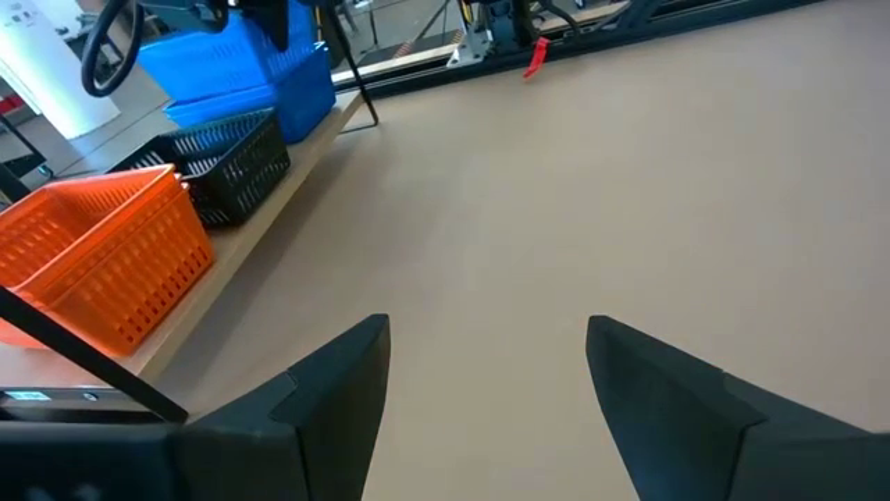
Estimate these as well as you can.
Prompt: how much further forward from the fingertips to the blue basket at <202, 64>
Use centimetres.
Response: 33.9 cm

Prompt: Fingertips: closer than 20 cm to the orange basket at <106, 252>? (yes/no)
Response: no

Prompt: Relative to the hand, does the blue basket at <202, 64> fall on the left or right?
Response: left

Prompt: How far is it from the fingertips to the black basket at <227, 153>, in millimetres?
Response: 312 mm

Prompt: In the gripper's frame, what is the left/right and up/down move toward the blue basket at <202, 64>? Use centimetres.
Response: 23.3 cm left / 7.9 cm up

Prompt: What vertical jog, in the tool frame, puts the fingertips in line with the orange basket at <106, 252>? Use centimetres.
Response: 3.0 cm down

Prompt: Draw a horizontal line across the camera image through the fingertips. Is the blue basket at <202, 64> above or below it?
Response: above

